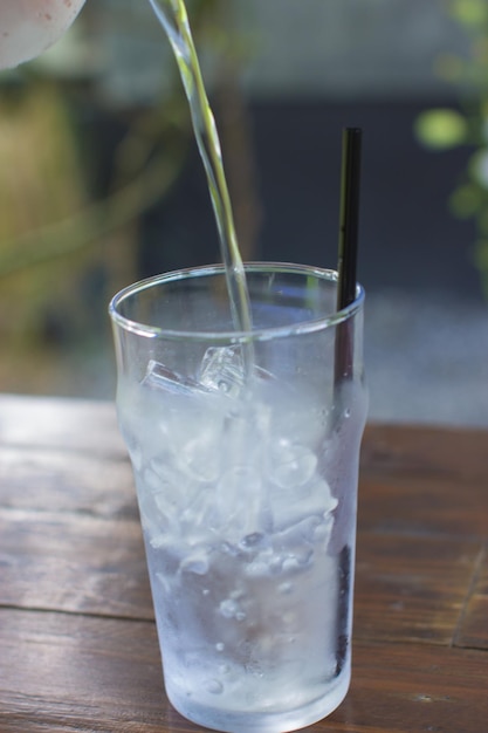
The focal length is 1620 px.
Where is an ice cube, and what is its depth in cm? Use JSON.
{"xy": [227, 370], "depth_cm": 56.5}
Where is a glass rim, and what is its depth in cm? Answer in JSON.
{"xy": [233, 335], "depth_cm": 53.2}
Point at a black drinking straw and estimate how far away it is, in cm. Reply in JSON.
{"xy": [348, 338], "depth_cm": 56.3}
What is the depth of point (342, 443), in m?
0.572
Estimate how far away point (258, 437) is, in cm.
55.0
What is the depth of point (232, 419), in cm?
54.9
